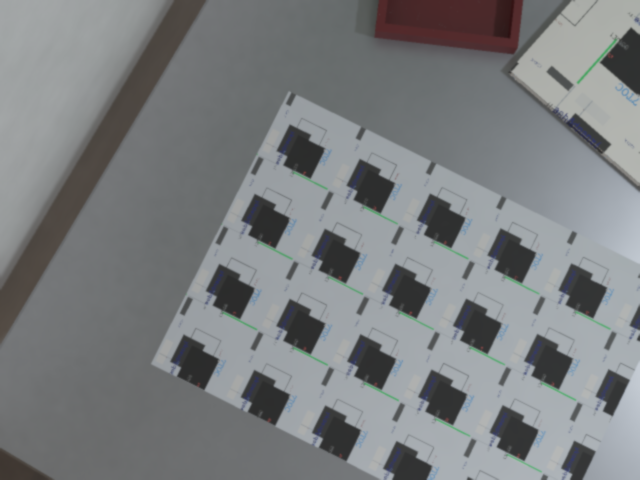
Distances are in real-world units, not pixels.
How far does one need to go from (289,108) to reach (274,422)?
21.6 cm

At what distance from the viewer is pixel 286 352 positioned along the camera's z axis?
982 millimetres

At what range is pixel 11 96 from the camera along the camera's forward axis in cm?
79.8

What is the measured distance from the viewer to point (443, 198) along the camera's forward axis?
0.990m

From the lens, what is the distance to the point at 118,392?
0.980m

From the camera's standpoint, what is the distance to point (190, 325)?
3.225 ft

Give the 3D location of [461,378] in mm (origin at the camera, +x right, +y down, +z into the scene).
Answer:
(96, 94, 980)

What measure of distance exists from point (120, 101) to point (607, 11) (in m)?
0.354

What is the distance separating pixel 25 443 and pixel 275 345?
0.597ft

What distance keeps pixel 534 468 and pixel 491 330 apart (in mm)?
97

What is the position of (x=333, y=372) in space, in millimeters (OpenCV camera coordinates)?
(9, 90, 981)

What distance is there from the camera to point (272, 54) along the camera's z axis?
99.9cm

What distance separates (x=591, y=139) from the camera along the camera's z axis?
984mm

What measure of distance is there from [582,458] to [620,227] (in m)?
0.160

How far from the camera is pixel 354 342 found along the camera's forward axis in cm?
98.2

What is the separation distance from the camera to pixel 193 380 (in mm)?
980

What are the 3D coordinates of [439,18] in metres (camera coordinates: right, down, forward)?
(0.083, -0.153, 0.998)

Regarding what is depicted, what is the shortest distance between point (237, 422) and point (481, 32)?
316 mm
